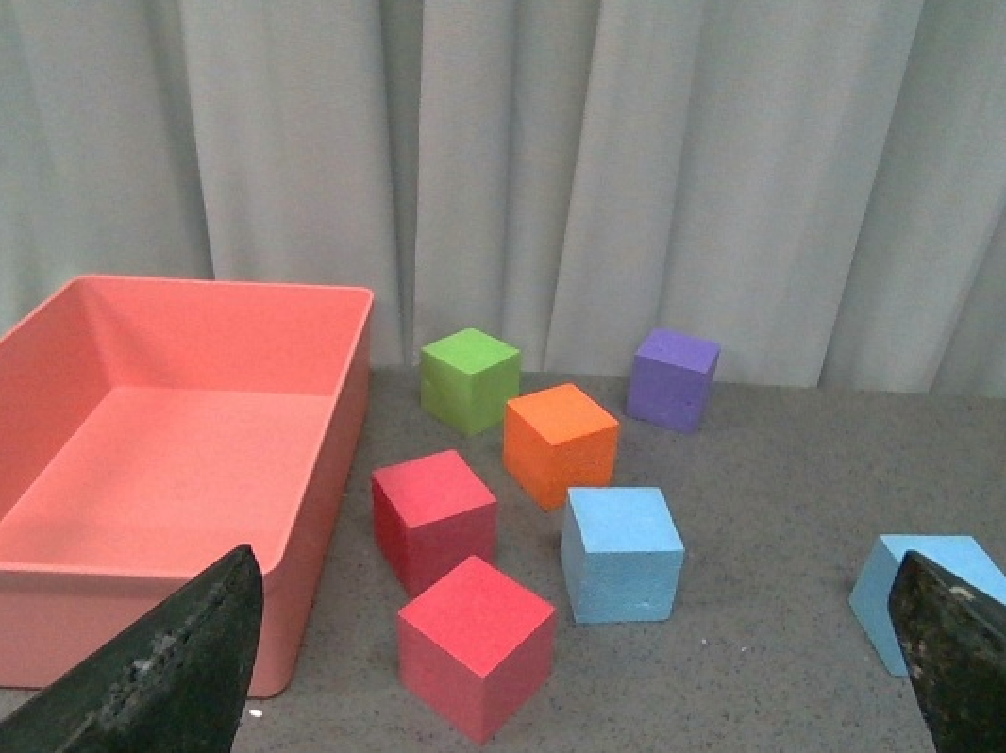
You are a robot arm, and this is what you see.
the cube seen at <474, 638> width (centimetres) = 8.2
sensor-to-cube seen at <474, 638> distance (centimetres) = 37.5
